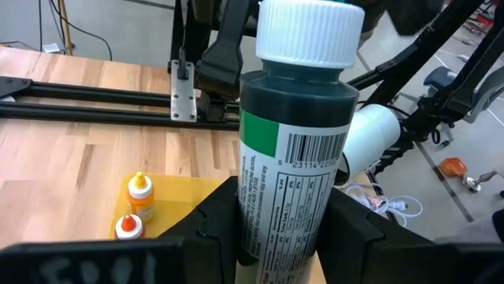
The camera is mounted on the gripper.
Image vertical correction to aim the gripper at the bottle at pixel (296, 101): up
